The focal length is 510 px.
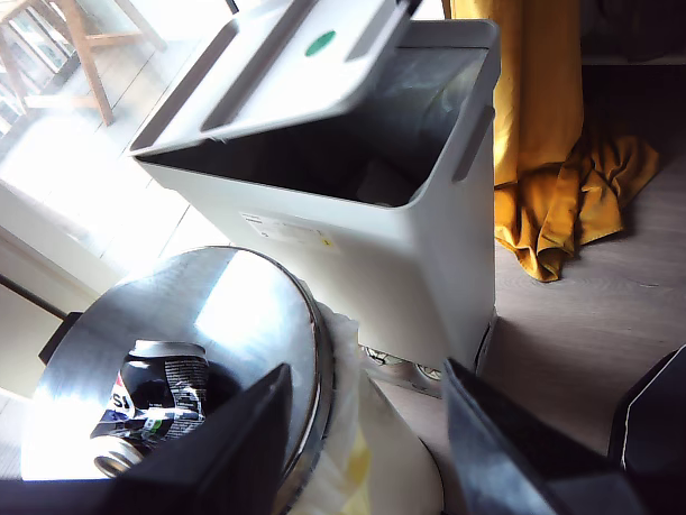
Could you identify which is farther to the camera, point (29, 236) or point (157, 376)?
point (29, 236)

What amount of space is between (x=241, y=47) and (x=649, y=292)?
2.916ft

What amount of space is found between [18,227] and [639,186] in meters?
1.164

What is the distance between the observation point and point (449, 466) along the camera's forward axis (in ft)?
3.236

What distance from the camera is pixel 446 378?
12.3cm

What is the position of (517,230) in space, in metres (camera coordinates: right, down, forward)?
(0.393, -0.061, 1.142)

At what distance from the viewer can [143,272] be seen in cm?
52.7

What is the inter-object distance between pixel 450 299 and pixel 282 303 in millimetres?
272

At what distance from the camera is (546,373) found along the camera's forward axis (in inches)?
39.00

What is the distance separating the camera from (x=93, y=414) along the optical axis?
17.82 inches

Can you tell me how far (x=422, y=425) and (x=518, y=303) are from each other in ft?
1.087

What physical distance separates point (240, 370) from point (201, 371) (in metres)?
0.038

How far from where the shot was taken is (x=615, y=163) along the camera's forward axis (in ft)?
3.689

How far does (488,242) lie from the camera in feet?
2.512

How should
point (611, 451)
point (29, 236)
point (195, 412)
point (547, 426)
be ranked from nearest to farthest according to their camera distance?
1. point (547, 426)
2. point (195, 412)
3. point (29, 236)
4. point (611, 451)

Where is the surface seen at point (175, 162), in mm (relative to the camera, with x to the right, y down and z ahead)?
(-202, -115, 623)

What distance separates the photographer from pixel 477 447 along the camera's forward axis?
0.102 meters

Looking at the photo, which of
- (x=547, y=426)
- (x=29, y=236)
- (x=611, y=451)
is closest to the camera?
(x=547, y=426)

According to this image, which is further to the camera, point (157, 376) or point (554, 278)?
point (554, 278)

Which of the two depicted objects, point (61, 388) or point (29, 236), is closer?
point (61, 388)

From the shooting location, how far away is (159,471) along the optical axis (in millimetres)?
81

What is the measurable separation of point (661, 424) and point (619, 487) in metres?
0.893

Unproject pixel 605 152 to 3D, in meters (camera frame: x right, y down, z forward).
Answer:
(0.586, -0.236, 1.134)
